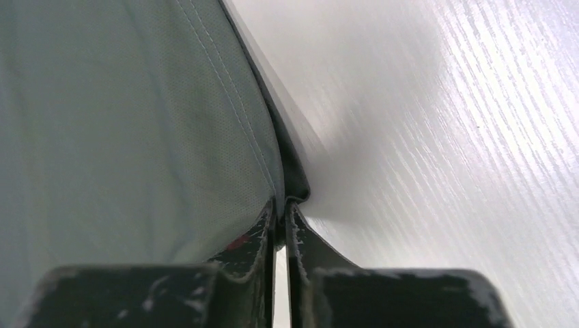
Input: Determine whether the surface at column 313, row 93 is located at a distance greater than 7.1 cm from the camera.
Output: yes
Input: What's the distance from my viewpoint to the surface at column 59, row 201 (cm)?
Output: Its depth is about 21.9 cm.
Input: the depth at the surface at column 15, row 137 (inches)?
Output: About 8.4 in.
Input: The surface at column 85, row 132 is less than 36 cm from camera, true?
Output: yes
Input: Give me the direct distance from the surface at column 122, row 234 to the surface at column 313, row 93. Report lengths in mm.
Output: roughly 169 mm
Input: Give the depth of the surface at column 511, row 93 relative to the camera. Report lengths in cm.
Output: Its depth is about 10.4 cm.
